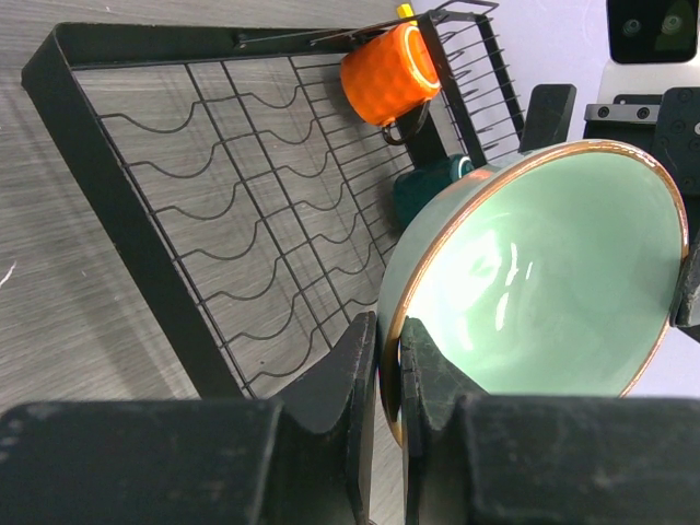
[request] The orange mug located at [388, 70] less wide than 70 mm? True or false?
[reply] false
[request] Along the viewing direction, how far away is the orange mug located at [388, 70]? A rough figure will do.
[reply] approx. 497 mm
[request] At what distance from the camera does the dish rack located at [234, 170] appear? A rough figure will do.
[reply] approx. 403 mm
